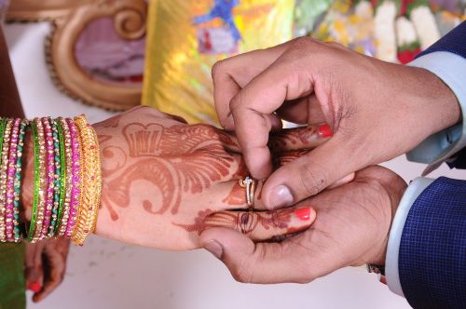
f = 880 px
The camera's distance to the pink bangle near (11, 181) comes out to 454mm.
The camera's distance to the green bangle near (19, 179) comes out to 456mm.
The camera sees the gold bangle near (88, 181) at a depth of 467mm.
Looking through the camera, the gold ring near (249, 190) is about 504mm away.
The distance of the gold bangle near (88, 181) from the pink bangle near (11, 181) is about 40mm.
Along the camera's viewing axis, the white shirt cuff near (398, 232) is 480mm out.
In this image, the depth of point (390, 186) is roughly 512mm.
